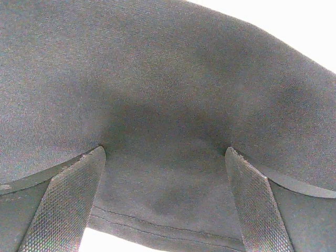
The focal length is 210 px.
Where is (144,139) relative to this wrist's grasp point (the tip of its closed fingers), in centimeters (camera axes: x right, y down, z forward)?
(-1.4, -0.8, -0.6)

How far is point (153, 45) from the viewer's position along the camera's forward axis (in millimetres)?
123

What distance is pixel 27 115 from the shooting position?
13.5 centimetres

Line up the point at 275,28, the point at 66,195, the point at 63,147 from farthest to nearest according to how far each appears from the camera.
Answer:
the point at 63,147 → the point at 275,28 → the point at 66,195

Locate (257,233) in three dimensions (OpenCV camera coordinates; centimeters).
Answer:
(3.8, 4.9, 9.2)

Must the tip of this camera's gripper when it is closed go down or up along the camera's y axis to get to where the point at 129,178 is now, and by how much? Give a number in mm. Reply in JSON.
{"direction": "down", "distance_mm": 22}

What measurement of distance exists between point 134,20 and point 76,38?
0.117 feet

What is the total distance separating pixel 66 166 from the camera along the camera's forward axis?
0.102m

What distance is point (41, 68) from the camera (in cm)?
12.6

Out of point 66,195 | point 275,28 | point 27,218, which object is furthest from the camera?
point 275,28

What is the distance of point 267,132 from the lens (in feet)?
0.466

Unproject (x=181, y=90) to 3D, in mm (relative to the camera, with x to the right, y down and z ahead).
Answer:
(6, -21, 129)

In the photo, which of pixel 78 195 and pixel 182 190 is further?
pixel 182 190

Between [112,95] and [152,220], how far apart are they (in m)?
0.111

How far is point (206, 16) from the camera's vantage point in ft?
0.388

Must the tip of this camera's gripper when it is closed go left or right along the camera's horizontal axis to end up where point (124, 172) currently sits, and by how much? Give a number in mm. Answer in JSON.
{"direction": "left", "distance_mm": 30}

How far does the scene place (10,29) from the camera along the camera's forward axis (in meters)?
0.117

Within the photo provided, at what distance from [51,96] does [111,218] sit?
0.356 feet

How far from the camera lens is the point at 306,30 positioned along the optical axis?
0.394 feet

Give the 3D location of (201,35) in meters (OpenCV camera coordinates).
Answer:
(0.017, -0.053, 0.122)

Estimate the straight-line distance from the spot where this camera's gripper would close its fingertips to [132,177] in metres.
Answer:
0.032

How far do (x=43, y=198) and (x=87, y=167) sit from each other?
0.039 m

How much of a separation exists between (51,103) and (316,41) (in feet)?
0.557

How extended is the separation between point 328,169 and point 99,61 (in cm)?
17.6

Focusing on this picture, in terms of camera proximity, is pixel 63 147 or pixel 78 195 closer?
pixel 78 195

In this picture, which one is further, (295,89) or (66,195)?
(295,89)

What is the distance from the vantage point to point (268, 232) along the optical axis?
0.266 ft
